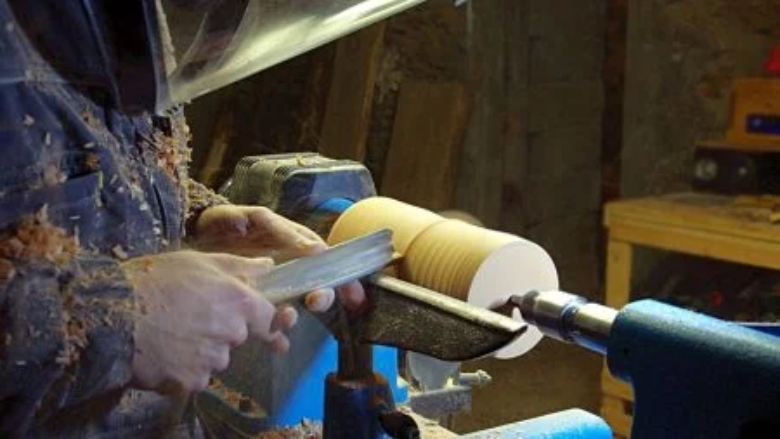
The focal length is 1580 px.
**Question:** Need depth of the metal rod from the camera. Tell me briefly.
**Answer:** 104.0 cm from the camera.

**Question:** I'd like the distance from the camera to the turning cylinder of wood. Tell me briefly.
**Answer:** That's 117.5 cm.

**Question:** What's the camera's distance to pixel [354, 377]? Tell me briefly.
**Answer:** Depth: 109.0 cm.

